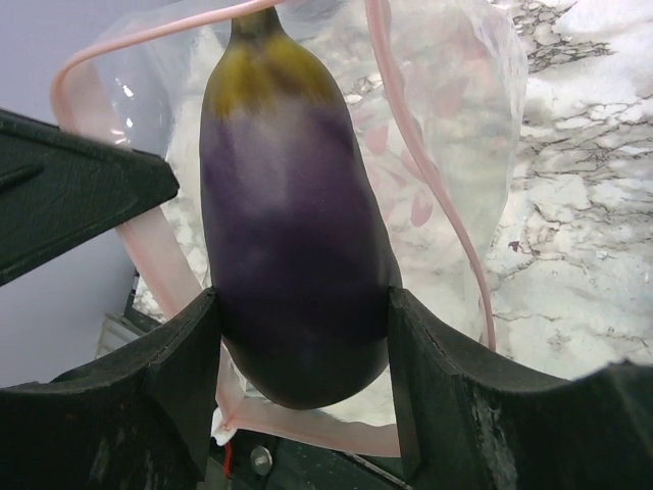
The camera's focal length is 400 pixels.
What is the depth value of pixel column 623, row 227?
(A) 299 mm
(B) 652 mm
A
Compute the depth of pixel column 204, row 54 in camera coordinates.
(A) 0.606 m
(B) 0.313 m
A
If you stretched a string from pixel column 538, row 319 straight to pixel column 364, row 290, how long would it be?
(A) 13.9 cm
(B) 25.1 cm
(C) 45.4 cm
B
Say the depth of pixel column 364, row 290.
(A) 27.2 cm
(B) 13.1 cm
B
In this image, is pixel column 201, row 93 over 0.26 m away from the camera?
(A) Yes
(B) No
A
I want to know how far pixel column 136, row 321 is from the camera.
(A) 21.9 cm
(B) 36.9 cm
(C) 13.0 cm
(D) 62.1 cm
D
